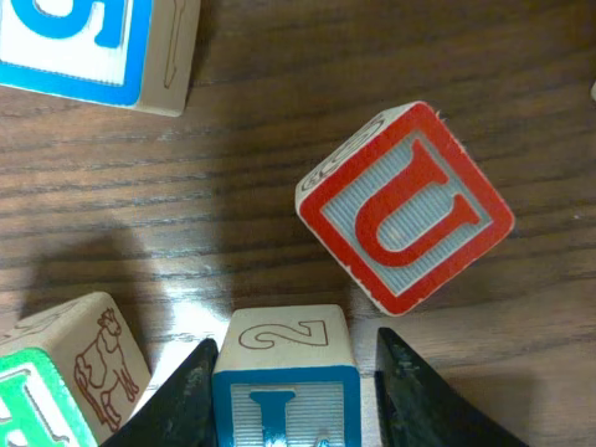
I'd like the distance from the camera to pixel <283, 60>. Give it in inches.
3.8

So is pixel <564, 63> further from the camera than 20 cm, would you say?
no

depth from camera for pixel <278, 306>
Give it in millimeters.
110

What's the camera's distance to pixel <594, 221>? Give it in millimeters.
107

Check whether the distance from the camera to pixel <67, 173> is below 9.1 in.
yes

